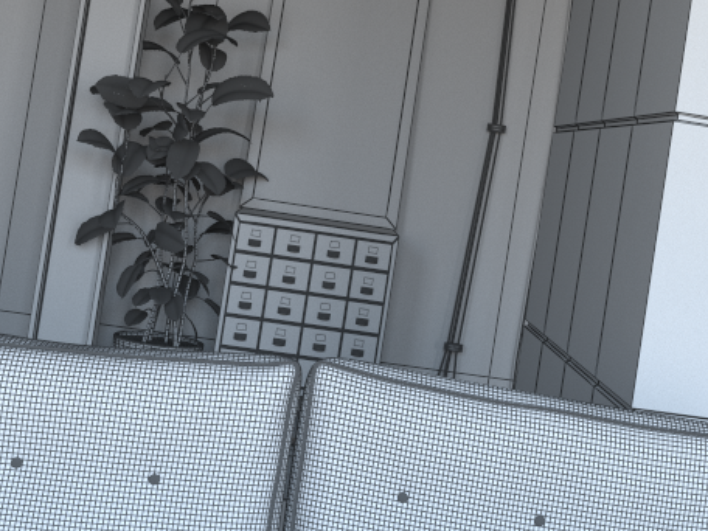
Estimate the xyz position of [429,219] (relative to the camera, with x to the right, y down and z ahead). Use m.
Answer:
(0.40, -0.24, 7.34)

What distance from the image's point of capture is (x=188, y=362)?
9.13 ft

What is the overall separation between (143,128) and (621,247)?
3729mm

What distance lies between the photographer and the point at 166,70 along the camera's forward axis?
7.25 m

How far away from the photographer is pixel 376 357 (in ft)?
22.0

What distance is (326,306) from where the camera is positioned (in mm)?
6691

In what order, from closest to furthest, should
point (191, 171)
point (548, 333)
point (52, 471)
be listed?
point (52, 471) → point (548, 333) → point (191, 171)

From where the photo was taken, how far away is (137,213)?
731 cm

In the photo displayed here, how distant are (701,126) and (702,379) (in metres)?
0.70

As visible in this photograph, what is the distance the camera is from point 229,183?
684 centimetres

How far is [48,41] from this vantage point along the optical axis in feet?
23.7

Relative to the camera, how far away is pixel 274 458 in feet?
9.09

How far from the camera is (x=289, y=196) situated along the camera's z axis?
7.18 meters

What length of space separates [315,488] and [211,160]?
15.3ft

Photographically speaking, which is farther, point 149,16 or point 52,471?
point 149,16

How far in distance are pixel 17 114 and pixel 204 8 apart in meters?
1.40

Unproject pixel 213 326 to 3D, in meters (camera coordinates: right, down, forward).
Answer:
(-0.73, 0.32, 7.36)

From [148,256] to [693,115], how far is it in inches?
148

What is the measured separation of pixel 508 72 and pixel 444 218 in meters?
0.85

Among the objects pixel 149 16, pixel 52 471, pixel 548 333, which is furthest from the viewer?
pixel 149 16

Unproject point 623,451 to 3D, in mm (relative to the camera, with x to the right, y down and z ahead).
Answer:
(548, 376, 2805)

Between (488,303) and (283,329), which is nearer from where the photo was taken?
(283,329)
